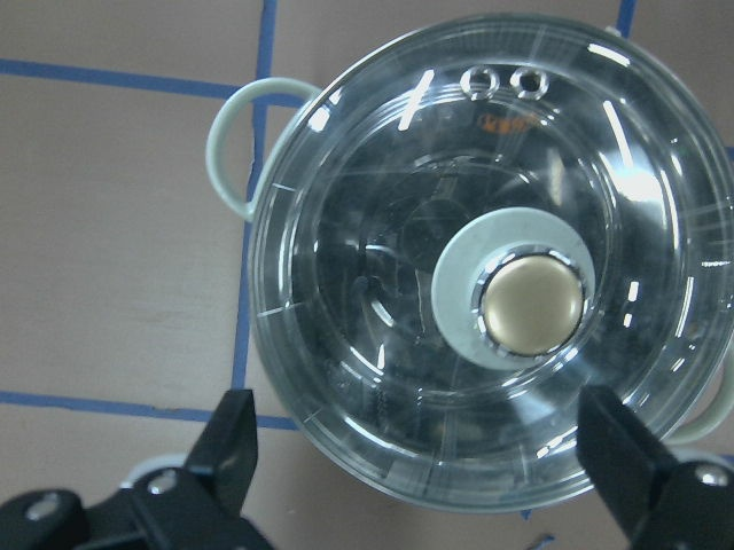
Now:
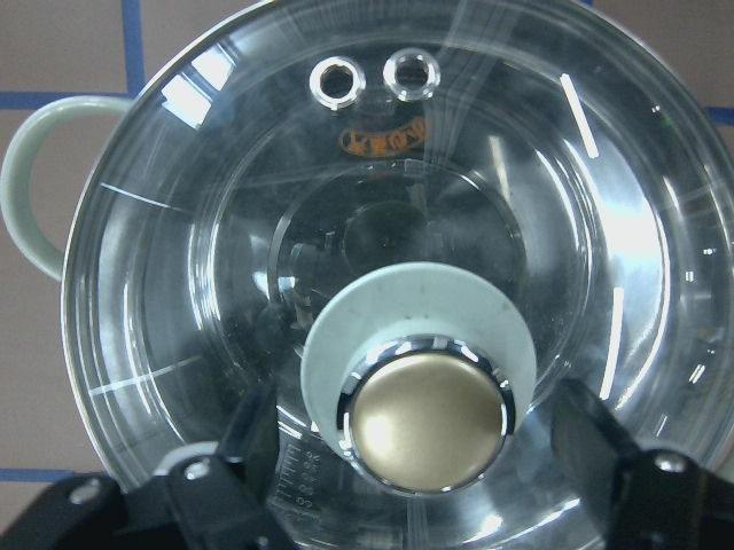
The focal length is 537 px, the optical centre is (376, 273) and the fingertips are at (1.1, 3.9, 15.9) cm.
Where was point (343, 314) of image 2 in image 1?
[469, 239]
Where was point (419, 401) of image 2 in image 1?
[528, 287]
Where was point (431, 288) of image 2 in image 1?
[532, 223]
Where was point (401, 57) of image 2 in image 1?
[525, 70]
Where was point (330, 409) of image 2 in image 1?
[456, 305]
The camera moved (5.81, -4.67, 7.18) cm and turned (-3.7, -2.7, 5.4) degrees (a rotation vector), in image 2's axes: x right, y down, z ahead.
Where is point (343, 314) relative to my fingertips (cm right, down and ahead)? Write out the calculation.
Same point in image 1: (469, 239)
Lens distortion: small
With the camera's turn undone = (469, 239) rotated by (3.7, 2.7, -5.4) degrees = (491, 194)
Shift in x = 491 − 343 = 148 px
Pixels from centre = 491 − 376 = 115 px
Depth = (focal length × move right − pixels from centre × move ahead) ÷ shift = (537 × 5.81 − 115 × 7.18) ÷ 148 = (3119.97 − 825.7) ÷ 148 = 2294.27 ÷ 148 = 15.5 cm
Right of the camera = (x − centre x) × depth ÷ focal length = (343 − 376) × 15.5 ÷ 537 = -1.0 cm
Down from the camera = (y − centre y) × depth ÷ focal length = (314 − 273) × 15.5 ÷ 537 = 1.2 cm
From the fingertips = (right, down, depth) − fingertips = (-1.0, 1.2, 15.5) − (1.1, 3.9, 15.9) = (-2.1, -2.7, -0.4) cm
Would closing now pinch that exact spot? no
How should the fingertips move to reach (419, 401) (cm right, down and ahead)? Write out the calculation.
Same point in image 1: (528, 287)
Lens distortion: small
With the camera's turn undone = (528, 287) rotated by (3.7, 2.7, -5.4) degrees = (555, 236)
Shift in y = 236 − 401 = -165 px
Pixels from centre = 236 − 273 = -37 px
Depth = (focal length × move down − pixels from centre × move ahead) ÷ shift = (537 × (-4.67) − (-37) × 7.18) ÷ (-165) = (-2507.79 − (-265.66)) ÷ (-165) = -2242.13 ÷ (-165) = 13.6 cm
Right of the camera = (x − centre x) × depth ÷ focal length = (419 − 376) × 13.6 ÷ 537 = 1.1 cm
Down from the camera = (y − centre y) × depth ÷ focal length = (401 − 273) × 13.6 ÷ 537 = 3.2 cm
From the fingertips = (right, down, depth) − fingertips = (1.1, 3.2, 13.6) − (1.1, 3.9, 15.9) = (0.0, -0.7, -2.3) cm
Would closing now pinch that exact spot? maybe
